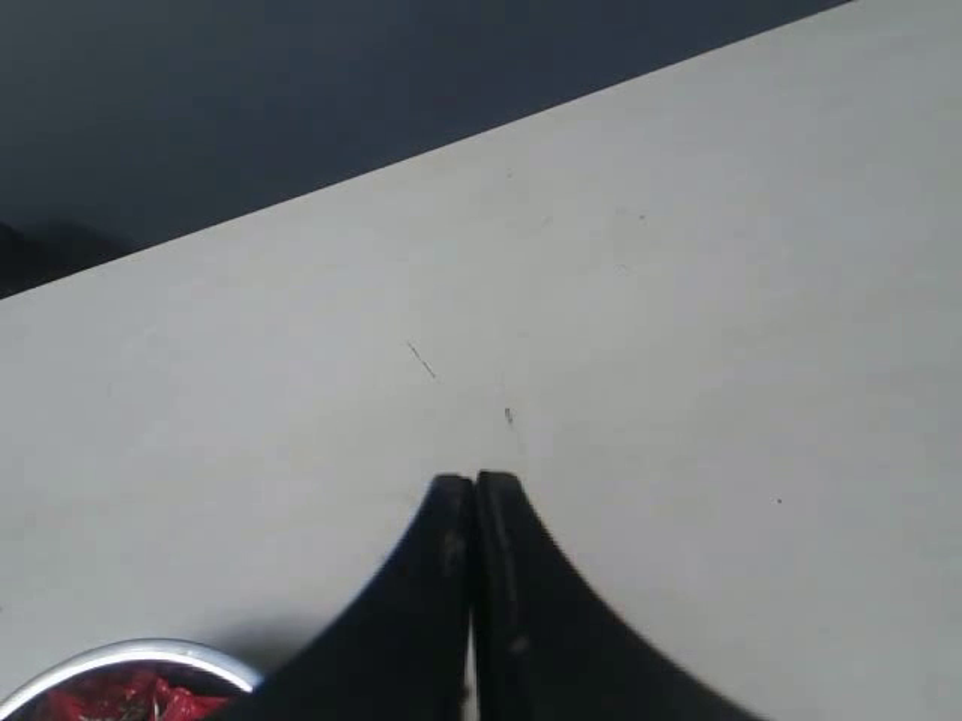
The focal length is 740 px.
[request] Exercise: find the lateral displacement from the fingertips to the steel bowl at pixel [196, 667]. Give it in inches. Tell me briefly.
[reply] 4.3 in left to line up with the steel bowl.
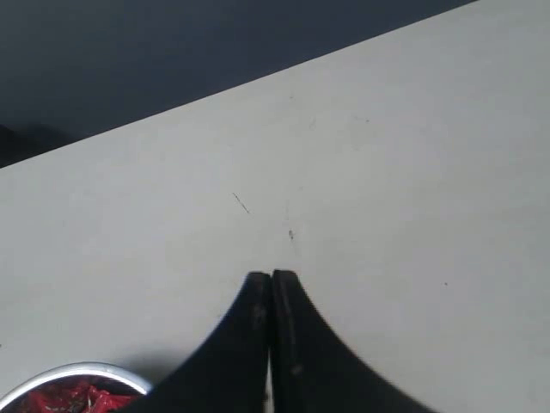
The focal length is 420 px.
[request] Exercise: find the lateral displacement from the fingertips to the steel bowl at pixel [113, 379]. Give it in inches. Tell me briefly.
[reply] 4.2 in left to line up with the steel bowl.
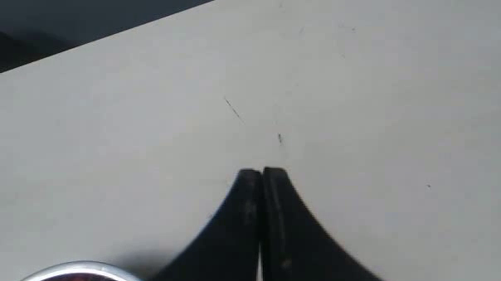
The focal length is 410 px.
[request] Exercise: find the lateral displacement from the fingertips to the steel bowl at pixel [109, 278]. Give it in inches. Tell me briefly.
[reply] 4.2 in left to line up with the steel bowl.
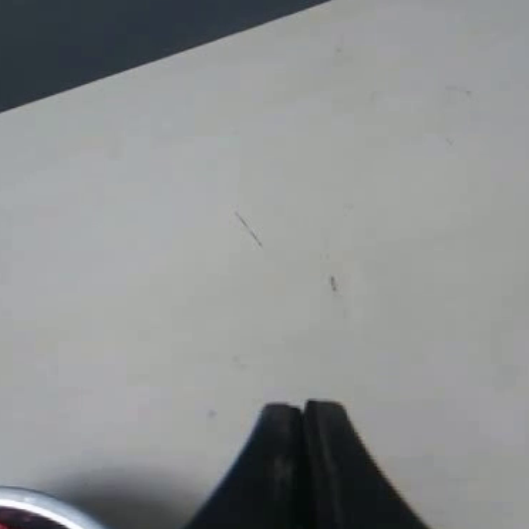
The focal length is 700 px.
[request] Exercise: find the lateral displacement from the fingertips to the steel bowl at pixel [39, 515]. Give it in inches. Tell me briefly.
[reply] 4.2 in left to line up with the steel bowl.
